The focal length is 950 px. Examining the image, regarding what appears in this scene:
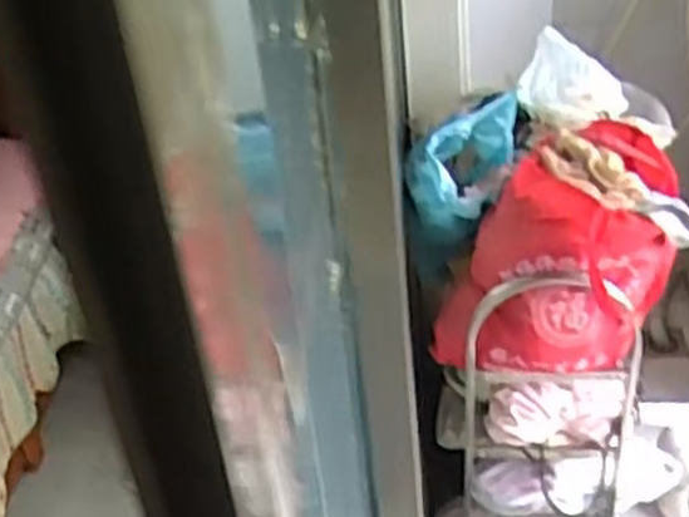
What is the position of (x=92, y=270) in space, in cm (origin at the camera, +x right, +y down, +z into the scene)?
(-6.8, 0.3, 25.5)

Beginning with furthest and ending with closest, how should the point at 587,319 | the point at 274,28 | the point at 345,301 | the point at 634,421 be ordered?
the point at 634,421
the point at 587,319
the point at 345,301
the point at 274,28

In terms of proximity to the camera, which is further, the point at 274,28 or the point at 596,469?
the point at 596,469

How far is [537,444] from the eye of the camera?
145.2 centimetres

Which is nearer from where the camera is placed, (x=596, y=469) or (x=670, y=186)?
(x=670, y=186)

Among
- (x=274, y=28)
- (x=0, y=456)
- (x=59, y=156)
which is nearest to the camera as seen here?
(x=59, y=156)

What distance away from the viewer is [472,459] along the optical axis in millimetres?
1507

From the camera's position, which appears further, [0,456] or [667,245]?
[0,456]

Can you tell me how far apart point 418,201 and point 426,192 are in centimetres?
2.5

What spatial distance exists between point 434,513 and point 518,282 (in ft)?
1.72

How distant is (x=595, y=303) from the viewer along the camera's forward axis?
49.60 inches

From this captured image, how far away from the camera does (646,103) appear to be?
1.54 metres

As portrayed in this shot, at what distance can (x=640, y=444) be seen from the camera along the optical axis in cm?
145.8

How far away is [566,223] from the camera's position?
123.7 centimetres

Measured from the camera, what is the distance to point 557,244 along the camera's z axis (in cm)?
124.0

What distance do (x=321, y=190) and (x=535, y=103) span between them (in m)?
0.87

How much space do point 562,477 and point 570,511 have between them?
70 millimetres

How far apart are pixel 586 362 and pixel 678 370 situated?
2.726ft

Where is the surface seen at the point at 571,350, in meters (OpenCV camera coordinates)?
(0.306, 0.124, 1.293)

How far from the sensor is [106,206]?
25.3cm

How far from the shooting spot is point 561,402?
4.644 ft

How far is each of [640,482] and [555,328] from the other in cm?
38.7

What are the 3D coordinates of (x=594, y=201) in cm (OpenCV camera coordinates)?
(32.2, -7.4, 123.6)
